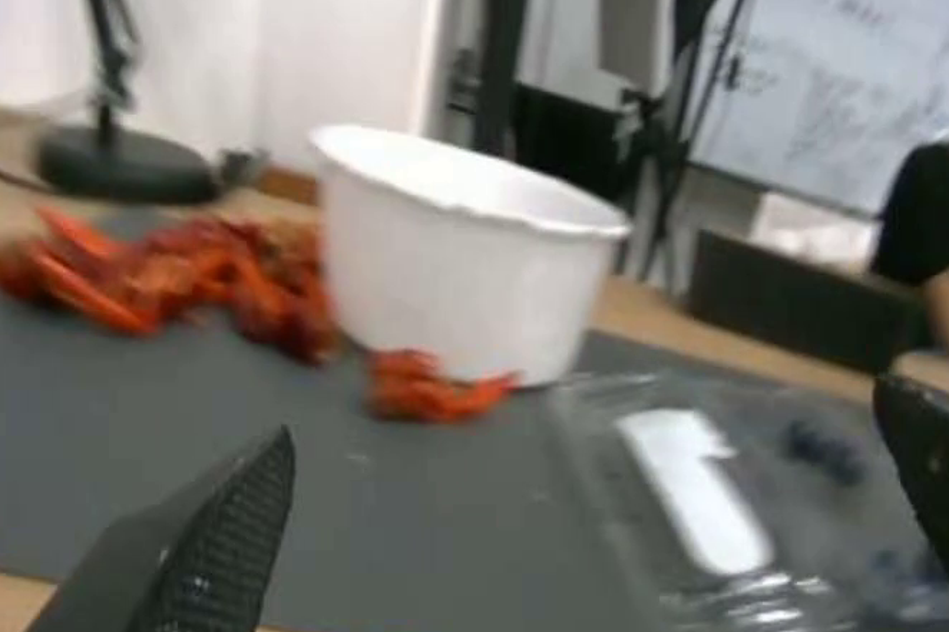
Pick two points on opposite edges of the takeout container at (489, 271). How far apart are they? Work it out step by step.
Physical size: about 18.2 cm
Endpoints: (324, 216), (593, 307)
Size in pixels = sqrt((593 - 324)^2 + (307 - 216)^2) = 284 px
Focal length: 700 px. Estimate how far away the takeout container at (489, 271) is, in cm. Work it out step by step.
Distance = focal length * physical size / size in pixels = 700 * 18.2 / 284 = 44.9 cm
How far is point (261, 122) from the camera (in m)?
0.766
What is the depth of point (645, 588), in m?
0.309
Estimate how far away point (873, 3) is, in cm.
250.6
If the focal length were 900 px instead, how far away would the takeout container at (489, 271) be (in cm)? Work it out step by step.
Distance = focal length * physical size / size in pixels = 900 * 18.2 / 284 = 57.7 cm
